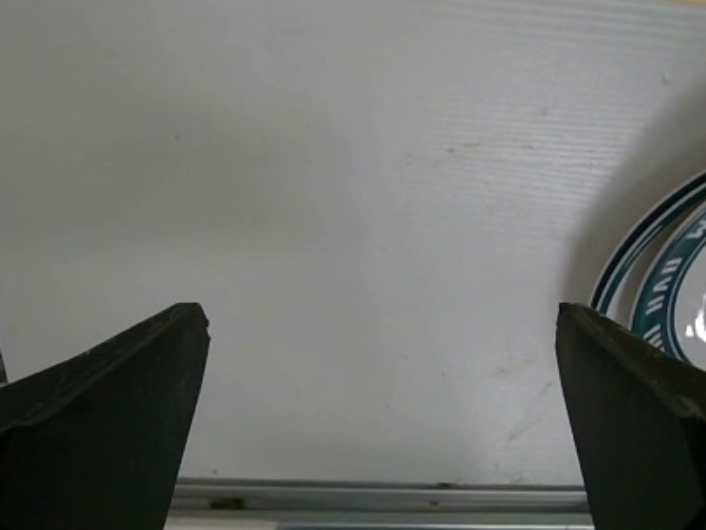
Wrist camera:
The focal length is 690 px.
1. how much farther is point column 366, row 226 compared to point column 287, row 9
Roughly 2.1 in.
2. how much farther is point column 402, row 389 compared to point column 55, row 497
Roughly 10.4 in.
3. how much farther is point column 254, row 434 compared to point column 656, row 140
Roughly 3.8 in.
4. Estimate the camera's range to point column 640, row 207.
Its depth is about 11.6 in.
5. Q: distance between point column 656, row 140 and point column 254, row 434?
Best guess: 9.7 in.
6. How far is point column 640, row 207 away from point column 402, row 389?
About 5.8 in, straight-line.
